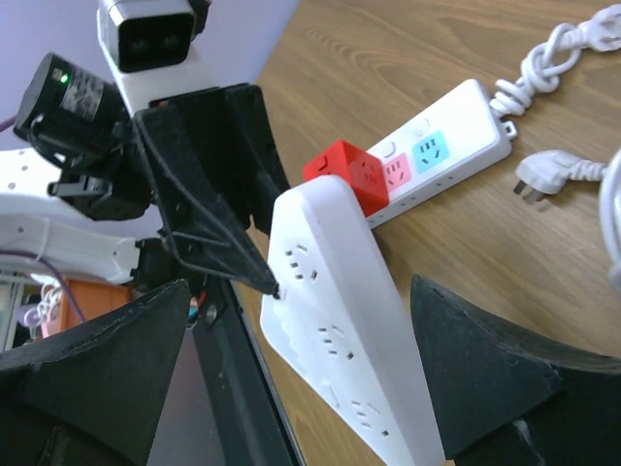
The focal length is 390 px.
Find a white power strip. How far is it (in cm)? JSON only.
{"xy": [453, 140], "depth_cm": 34.7}
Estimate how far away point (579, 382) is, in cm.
5.3
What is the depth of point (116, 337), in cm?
9.4
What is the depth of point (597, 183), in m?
0.282
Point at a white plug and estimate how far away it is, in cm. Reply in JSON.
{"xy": [546, 170], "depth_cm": 28.3}
